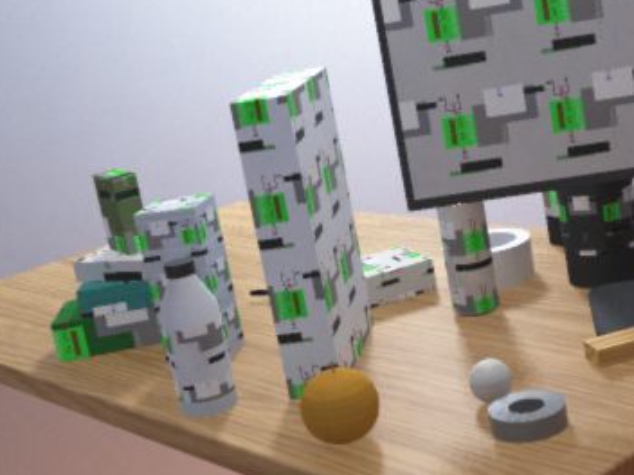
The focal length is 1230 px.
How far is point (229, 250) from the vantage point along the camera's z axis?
1895 mm

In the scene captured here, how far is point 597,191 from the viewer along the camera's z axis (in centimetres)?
134.5

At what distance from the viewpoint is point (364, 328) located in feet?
4.439

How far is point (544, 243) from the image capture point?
5.247 feet

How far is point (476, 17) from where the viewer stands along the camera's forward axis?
3.983 feet

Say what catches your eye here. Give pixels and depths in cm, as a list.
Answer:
- bottle (195,342): 121.0 cm
- box (119,209): 147.3 cm
- can (469,259): 134.4 cm

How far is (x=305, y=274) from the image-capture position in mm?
1188

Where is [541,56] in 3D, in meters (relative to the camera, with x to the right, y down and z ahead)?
(0.223, -0.181, 1.215)

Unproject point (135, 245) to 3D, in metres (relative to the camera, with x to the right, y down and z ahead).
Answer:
(-0.214, 0.009, 1.488)

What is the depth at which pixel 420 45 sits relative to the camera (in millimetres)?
1230

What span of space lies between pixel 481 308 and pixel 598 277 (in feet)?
0.459

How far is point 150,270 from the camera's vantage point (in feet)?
4.477
